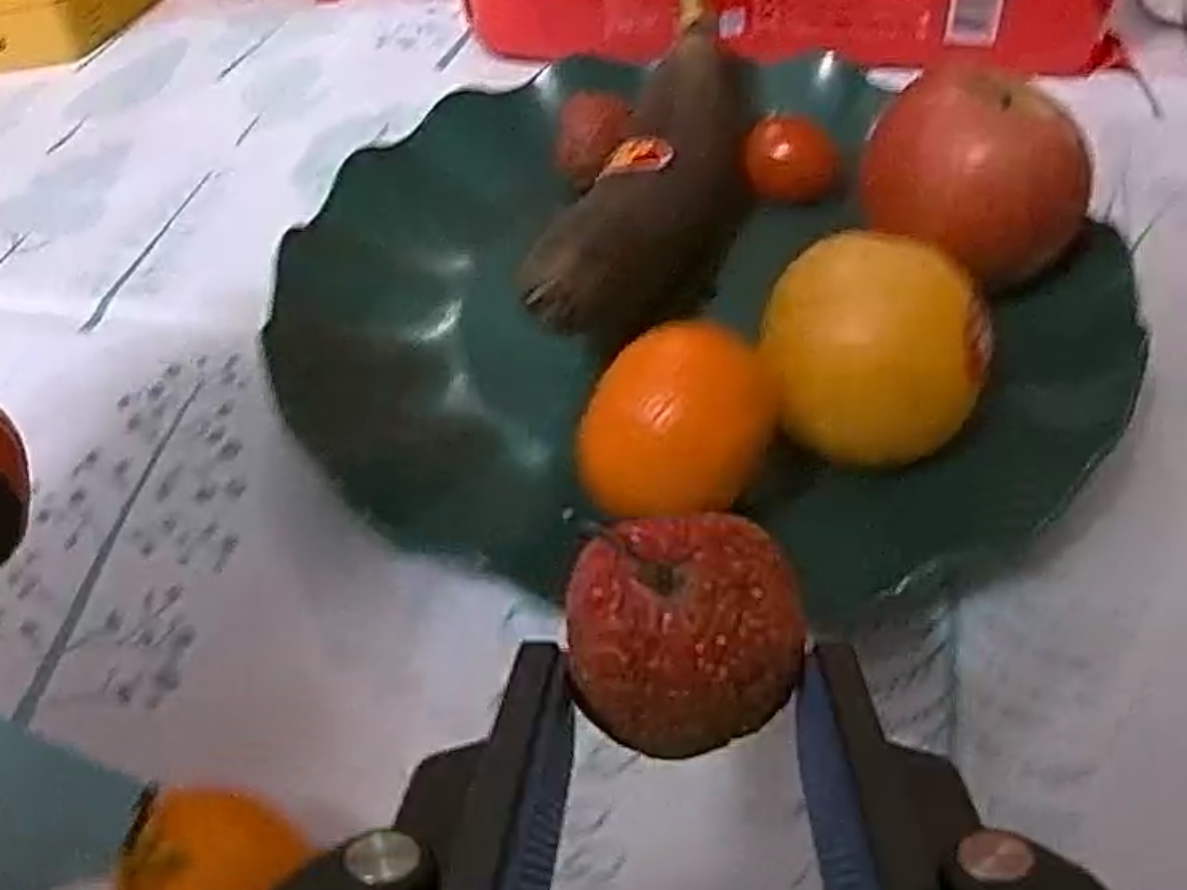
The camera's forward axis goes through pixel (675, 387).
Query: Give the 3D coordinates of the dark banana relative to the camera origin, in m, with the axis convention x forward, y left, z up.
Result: 0.245, 0.011, 0.050
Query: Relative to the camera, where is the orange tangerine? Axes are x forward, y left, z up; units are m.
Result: 0.197, 0.001, 0.000
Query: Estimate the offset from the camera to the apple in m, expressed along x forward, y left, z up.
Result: 0.243, -0.078, 0.062
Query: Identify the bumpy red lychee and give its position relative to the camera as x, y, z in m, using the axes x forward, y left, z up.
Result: 0.115, 0.000, -0.026
